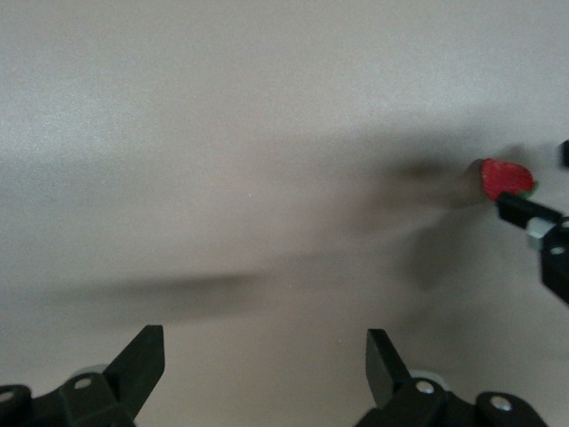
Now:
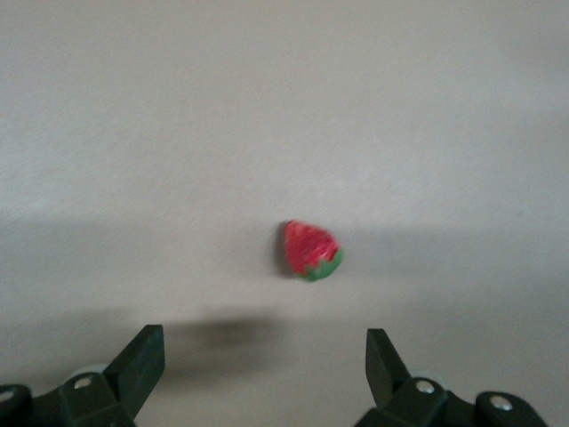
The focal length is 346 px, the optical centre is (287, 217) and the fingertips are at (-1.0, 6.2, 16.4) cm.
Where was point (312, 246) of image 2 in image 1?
[512, 180]
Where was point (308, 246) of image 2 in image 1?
[509, 180]
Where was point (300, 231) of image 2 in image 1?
[499, 168]
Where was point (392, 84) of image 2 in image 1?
out of view
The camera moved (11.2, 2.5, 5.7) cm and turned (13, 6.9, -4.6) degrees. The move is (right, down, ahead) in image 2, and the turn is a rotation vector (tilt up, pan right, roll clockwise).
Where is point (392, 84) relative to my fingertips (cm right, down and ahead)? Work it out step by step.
In image 1: out of view, so can't triangulate
Depth ≈ 22.1 cm
Right of the camera = (x - centre x) · depth / focal length = (392 - 287) · 22.1 / 346 = 6.7 cm
Down from the camera = (y - centre y) · depth / focal length = (84 - 217) · 22.1 / 346 = -8.5 cm
Offset = (right, down, depth) - fingertips = (6.7, -8.5, 22.1) - (-1.0, 6.2, 16.4) = (7.7, -14.7, 5.7) cm
Is that point where the fingertips would close? no
